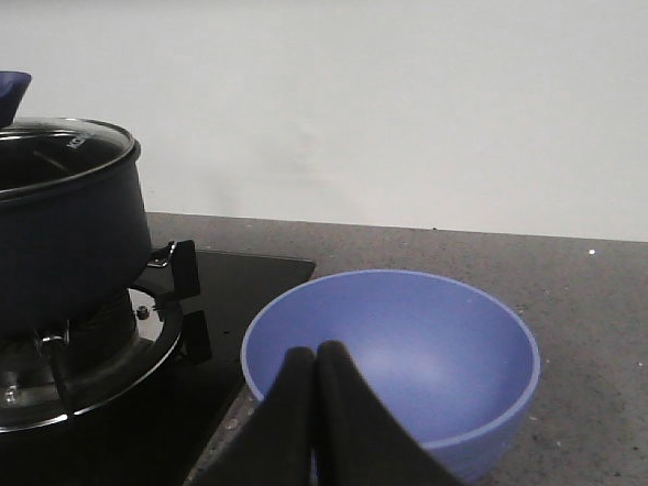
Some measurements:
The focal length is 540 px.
How far apart, point to point, are the spot at (x=267, y=81) and the spot at (x=375, y=40)?
A: 24 cm
B: 12 cm
B
Range to the spot at (x=267, y=81)?
A: 17 cm
B: 31 cm
C: 9 cm
D: 57 cm
D
More than 30 cm between the camera and the spot at (x=560, y=90)?
A: No
B: Yes
B
Which is nearer to the camera, would you say: the spot at (x=644, y=41) or the spot at (x=558, y=197)?
A: the spot at (x=644, y=41)
B: the spot at (x=558, y=197)
A
